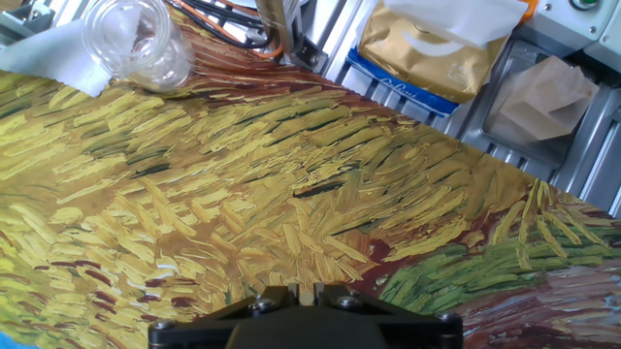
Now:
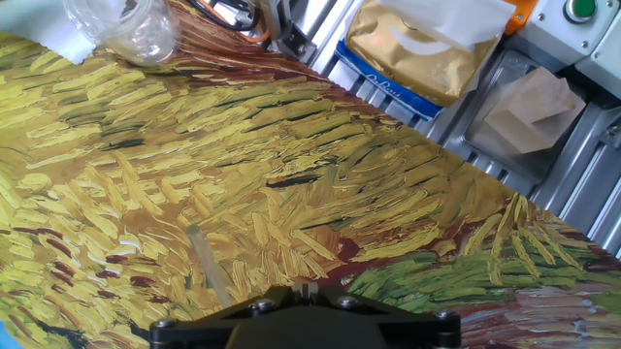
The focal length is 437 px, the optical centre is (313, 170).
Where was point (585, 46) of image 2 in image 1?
[593, 31]
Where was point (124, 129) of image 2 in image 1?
[149, 155]
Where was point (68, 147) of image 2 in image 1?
[95, 179]
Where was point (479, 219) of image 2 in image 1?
[504, 208]
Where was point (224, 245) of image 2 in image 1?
[259, 258]
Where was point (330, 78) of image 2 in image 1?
[344, 84]
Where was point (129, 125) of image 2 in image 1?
[153, 151]
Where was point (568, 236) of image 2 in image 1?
[591, 215]
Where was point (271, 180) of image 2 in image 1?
[297, 191]
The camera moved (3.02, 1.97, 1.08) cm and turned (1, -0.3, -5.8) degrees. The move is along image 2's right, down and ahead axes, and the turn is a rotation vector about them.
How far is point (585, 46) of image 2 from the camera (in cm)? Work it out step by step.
In image 1: (593, 31)
Lens distortion: small
Without the rotation = (593, 31) rotated by (-1, 0.3, 5.8) degrees = (607, 68)
Shift in x = 607 - 585 = 22 px
Pixels from centre = 607 - 313 = 294 px
Depth = (focal length * move right - pixels from centre * move ahead) / shift = (437 * 3.02 - 294 * 1.08) / 22 = (1319.74 - 317.52) / 22 = 1002.22 / 22 = 45.6 cm
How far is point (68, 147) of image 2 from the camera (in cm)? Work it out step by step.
In image 1: (95, 179)
Lens distortion: small
Without the rotation = (95, 179) rotated by (-1, 0.3, 5.8) degrees = (98, 165)
Shift in x = 98 - 68 = 30 px
Pixels from centre = 98 - 313 = -215 px
Depth = (focal length * move right - pixels from centre * move ahead) / shift = (437 * 3.02 - (-215) * 1.08) / 30 = (1319.74 - (-232.2)) / 30 = 1551.94 / 30 = 51.7 cm
